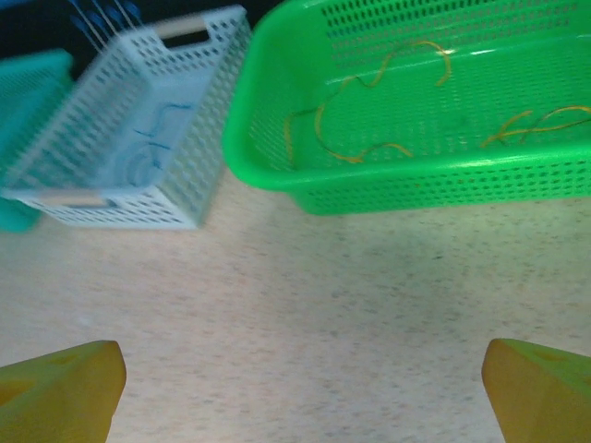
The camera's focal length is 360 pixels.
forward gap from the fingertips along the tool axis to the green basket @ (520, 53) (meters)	0.343
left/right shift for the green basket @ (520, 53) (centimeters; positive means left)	-22.8
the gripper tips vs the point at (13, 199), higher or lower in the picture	lower
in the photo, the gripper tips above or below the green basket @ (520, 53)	below
